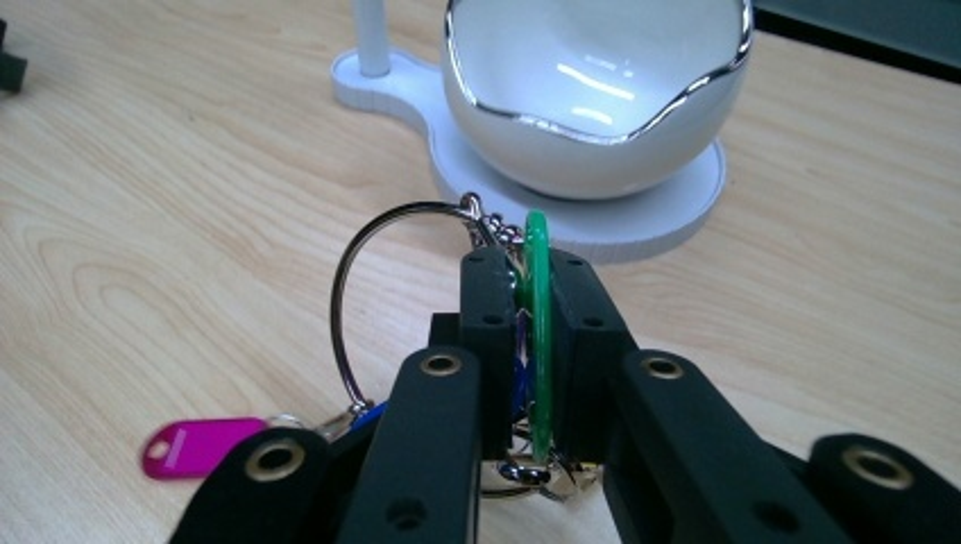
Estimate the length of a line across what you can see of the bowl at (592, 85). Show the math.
True size ≈ 11.9 cm
Opposite edges: (447, 99), (733, 99)
Size in pixels = 733 - 447 = 286 px
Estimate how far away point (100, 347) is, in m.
0.208
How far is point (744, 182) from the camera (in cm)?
28.5
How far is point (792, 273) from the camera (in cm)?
24.3
